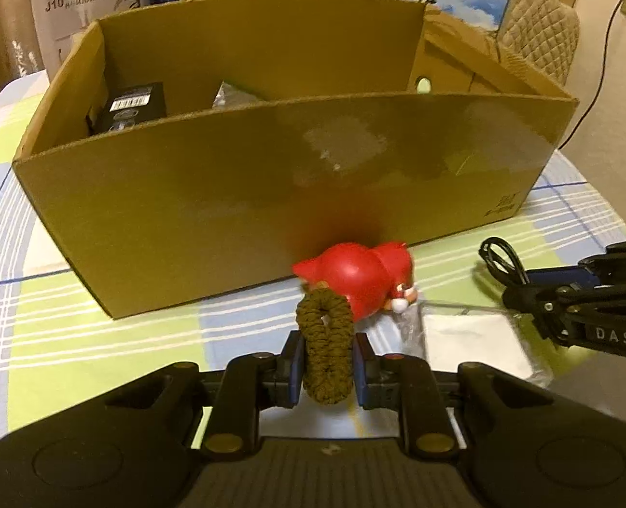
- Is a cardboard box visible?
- yes
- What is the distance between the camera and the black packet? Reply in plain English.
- Estimated at 22 cm.
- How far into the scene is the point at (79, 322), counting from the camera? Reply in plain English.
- 20 cm.
